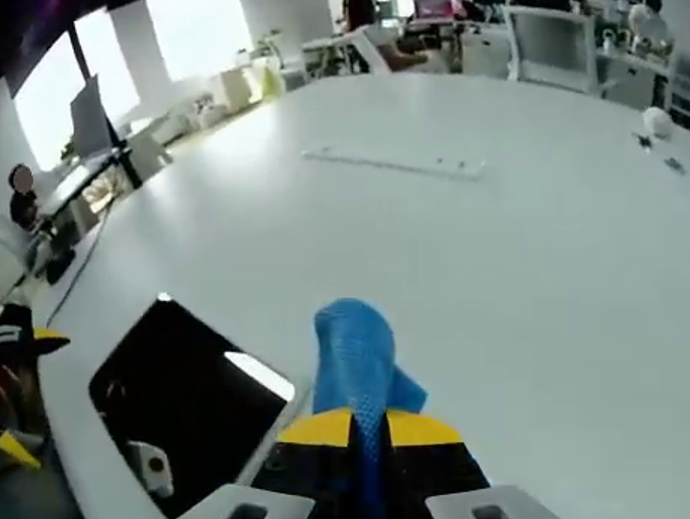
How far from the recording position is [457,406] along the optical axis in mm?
189

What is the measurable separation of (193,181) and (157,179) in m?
0.195

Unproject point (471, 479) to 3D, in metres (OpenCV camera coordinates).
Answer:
(0.030, 0.053, 0.058)

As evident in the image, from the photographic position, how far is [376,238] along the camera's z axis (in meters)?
0.331

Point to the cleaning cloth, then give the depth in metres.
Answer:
(358,360), 0.117 metres

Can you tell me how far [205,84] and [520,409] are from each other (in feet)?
18.019

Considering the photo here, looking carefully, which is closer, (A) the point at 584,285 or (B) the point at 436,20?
(A) the point at 584,285

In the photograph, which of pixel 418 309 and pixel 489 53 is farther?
pixel 489 53

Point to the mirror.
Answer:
(185,405)

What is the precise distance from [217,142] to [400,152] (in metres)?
0.532

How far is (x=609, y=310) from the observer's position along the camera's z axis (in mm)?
201

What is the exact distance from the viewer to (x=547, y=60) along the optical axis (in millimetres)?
1039

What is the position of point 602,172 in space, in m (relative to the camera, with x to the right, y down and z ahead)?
(0.374, -0.132, 0.339)

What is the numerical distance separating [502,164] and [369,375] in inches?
15.37

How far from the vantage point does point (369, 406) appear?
0.343 ft

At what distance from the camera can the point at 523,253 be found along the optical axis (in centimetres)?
27.2

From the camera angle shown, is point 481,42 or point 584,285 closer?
point 584,285

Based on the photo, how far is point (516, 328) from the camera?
219 millimetres

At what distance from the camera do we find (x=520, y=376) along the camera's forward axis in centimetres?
19.0
